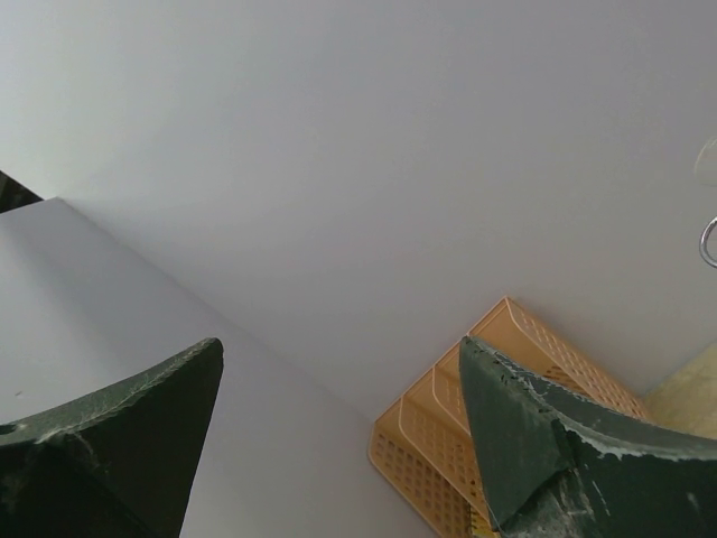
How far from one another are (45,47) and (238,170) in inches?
12.08

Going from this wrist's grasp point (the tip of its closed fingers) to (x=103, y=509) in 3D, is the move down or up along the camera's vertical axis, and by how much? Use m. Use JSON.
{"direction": "down", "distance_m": 0.019}

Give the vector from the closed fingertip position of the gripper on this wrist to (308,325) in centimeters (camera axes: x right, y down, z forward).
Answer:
(-8.2, 6.1, 56.4)

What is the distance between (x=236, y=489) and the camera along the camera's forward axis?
0.52 meters

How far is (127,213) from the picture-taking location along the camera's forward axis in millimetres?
680

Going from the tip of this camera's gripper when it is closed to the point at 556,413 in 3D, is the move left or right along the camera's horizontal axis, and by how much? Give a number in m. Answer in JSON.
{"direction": "right", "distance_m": 0.045}

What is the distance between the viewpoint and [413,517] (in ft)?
2.18

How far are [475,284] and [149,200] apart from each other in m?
0.51

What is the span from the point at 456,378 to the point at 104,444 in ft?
2.15

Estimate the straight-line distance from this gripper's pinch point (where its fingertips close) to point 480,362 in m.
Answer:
0.05

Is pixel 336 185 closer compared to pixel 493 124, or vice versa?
pixel 493 124

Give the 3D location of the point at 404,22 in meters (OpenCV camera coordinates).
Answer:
(0.050, -0.304, 0.526)

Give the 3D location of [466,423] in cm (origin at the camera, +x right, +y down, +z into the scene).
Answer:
(14.7, 21.5, 62.2)

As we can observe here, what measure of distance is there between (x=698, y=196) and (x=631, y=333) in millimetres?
208

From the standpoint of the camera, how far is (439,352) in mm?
698

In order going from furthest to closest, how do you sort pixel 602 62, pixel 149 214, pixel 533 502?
pixel 149 214 → pixel 602 62 → pixel 533 502

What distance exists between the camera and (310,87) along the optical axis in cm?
56.9

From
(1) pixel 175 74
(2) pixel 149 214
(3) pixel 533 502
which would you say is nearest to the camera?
(3) pixel 533 502

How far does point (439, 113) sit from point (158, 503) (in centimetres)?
55.0

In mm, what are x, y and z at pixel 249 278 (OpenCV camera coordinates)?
(-183, 9, 694)

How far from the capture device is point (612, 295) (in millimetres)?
623

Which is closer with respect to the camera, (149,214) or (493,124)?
(493,124)

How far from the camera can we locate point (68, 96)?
61.9 centimetres

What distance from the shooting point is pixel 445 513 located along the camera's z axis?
0.69 metres

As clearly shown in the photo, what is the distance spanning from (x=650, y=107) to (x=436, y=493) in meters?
0.64

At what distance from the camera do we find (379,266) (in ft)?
2.15
